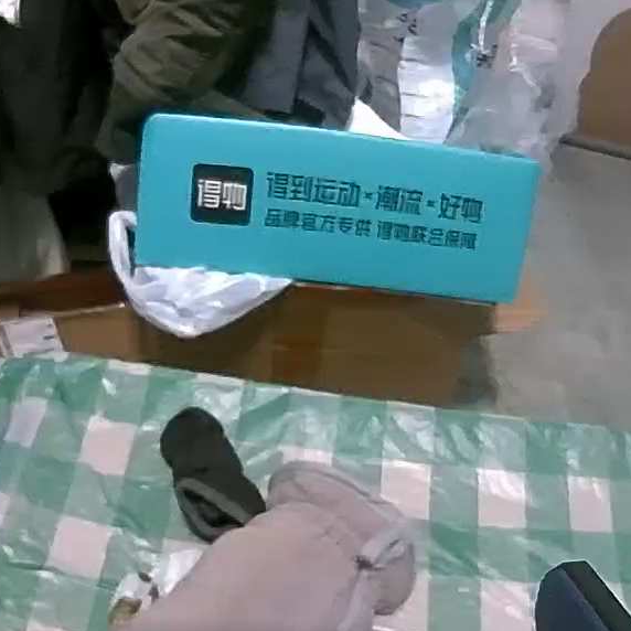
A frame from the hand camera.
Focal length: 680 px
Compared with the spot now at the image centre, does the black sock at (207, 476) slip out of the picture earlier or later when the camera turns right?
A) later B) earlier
B)
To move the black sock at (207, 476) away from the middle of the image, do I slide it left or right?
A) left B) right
A)
